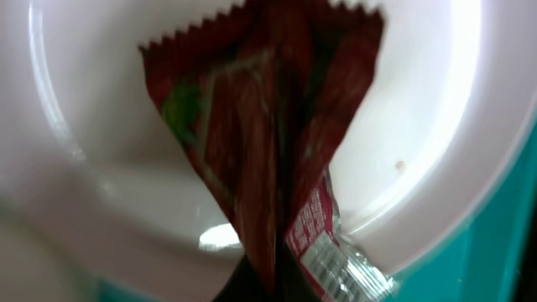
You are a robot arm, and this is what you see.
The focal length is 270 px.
Based on the hand-eye camera, up or down to aim at the red snack wrapper at [260, 78]?
[1] up
[2] down
Answer:
1
